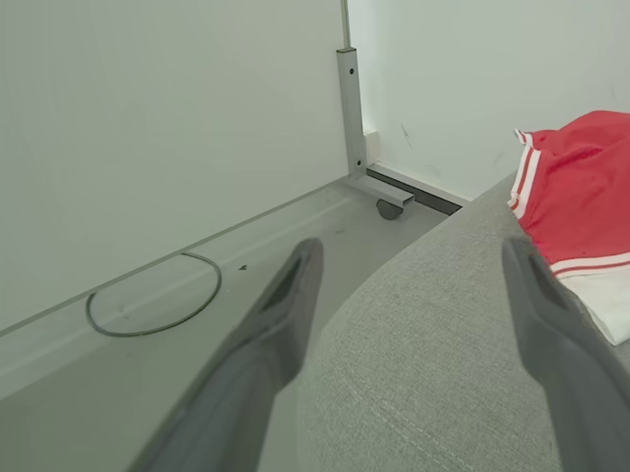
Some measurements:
depth of the spot at 584,356
Answer in centimeters. Number only. Answer: 7.1
whether the spot at 566,104 is farther from the viewer than the spot at 198,308
(yes/no) Answer: no
Say the depth of the spot at 400,142. Answer in centimeters. Number only. Answer: 106.9
Depth estimate for the spot at 96,321, please. Answer in centimeters. Number only. Answer: 91.2
Is the spot at 460,362 nearer the camera than the spot at 430,29, or is it the reverse? Answer: spot at 460,362
